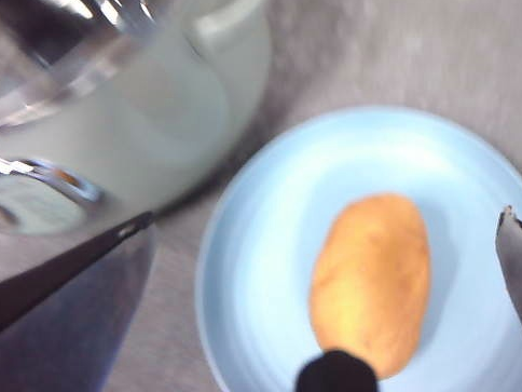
Query: Give the depth of the smooth oval potato located at (371, 273) relative to the camera. Roughly is fine.
Result: Around 9 inches.
Query: How much should the hand move in the plane perpendicular to the gripper's axis to point right at the smooth oval potato located at (371, 273)? Roughly is fine.
Result: 1 inch to the right, then 3 inches down.
Query: In a straight line, how far is the light-blue plate located at (263, 238) from the fingertips? Roughly is fine.
Result: Around 7 inches.
